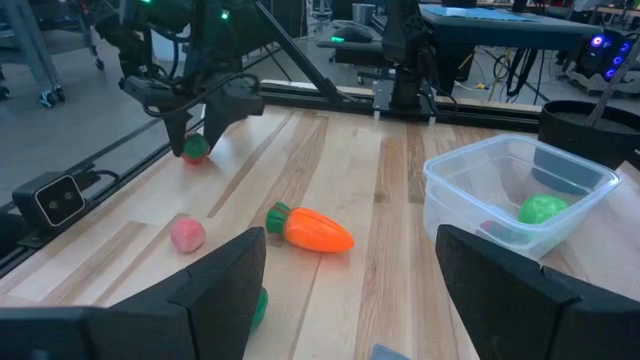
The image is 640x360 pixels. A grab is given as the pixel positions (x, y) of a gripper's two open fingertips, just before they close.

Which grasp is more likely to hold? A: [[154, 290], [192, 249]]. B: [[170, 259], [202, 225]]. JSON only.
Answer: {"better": "B", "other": "finger_hits_object"}

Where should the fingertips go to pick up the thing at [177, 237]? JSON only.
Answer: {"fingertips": [[161, 248], [216, 233]]}

